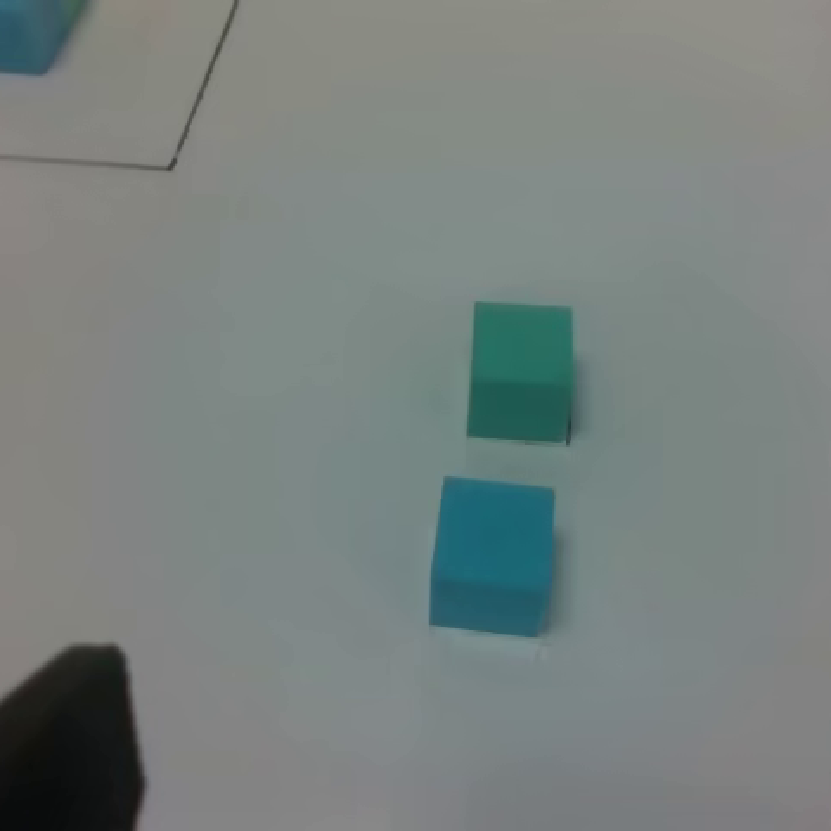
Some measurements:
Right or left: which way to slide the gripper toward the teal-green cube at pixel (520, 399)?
For the teal-green cube at pixel (520, 399), it's right.

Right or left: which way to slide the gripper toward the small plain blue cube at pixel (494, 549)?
For the small plain blue cube at pixel (494, 549), it's right.

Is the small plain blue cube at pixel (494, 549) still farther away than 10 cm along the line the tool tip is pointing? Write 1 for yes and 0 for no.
1

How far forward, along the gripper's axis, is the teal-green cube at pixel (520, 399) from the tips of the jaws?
That'd be 284 mm.

